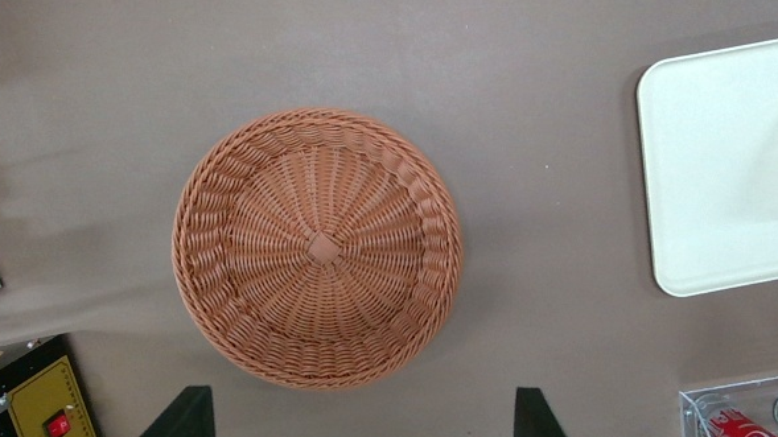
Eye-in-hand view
| required lateral move for the round reddish-brown basket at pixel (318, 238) | left |
| the round reddish-brown basket forward separation from the fingertips along the gripper's axis (cm) | 39.5 |
